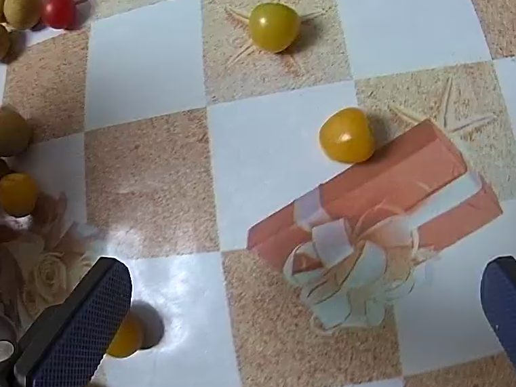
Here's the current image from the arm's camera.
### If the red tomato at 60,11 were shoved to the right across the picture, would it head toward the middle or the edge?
the middle

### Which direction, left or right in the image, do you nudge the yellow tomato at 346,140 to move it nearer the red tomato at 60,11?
left

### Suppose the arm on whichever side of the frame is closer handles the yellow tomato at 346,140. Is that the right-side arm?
yes

